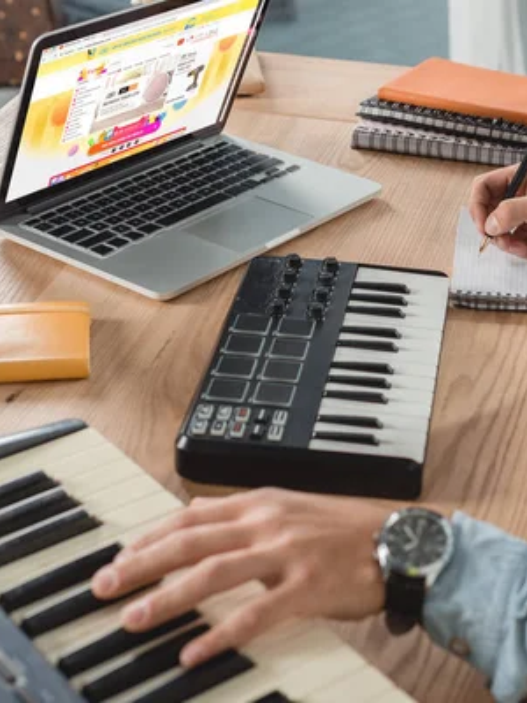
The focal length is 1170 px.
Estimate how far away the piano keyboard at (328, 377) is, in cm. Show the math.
Edges: (185, 416), (427, 444)
Actual size ≈ 19.6 cm
Apparent size = sqrt((427 - 185)^2 + (444 - 416)^2) = 244 px
Distance = focal length * actual size / apparent size = 1170 * 19.6 / 244 = 94.0 cm
